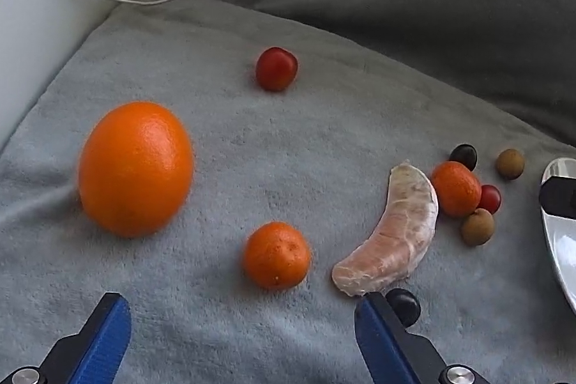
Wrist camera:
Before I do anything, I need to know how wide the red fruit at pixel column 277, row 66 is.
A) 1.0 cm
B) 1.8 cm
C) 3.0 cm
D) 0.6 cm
C) 3.0 cm
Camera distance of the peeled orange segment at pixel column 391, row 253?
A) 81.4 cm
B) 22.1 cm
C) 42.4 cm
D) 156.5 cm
B) 22.1 cm
